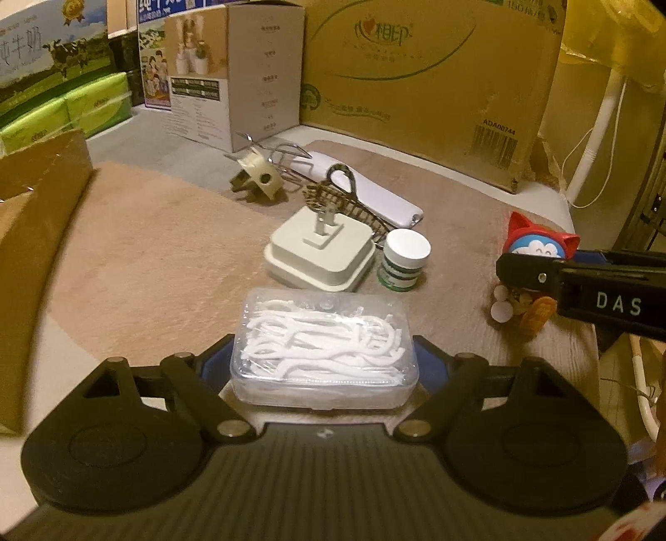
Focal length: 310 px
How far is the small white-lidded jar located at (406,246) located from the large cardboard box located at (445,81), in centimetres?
About 23.8 centimetres apart.

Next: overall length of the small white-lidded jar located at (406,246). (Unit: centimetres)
It's about 4.3 centimetres long.

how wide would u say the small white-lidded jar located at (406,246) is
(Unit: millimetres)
Probably around 28 millimetres.

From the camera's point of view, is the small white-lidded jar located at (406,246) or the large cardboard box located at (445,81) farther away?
The large cardboard box is the farther one.

